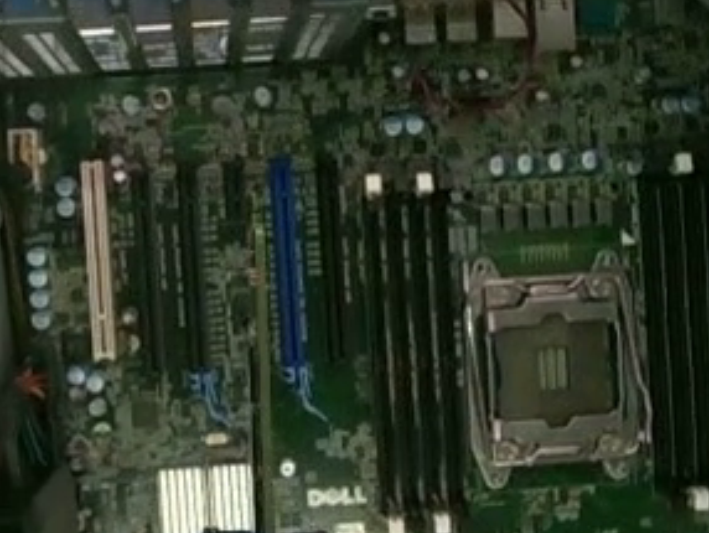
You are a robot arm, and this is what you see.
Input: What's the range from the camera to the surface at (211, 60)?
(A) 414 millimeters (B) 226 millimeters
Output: (A)
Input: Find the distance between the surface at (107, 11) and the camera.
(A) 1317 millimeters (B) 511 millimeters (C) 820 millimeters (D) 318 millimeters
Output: (D)
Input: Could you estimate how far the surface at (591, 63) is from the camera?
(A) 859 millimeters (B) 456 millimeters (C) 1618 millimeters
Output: (B)
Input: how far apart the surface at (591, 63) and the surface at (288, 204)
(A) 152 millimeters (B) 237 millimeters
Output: (A)
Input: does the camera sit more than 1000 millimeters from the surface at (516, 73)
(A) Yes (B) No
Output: (B)
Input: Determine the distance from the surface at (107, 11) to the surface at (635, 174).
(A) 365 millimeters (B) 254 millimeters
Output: (B)
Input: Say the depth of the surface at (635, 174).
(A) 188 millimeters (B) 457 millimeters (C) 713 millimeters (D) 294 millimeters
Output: (B)
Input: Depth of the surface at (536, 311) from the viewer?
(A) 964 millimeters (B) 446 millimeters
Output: (B)
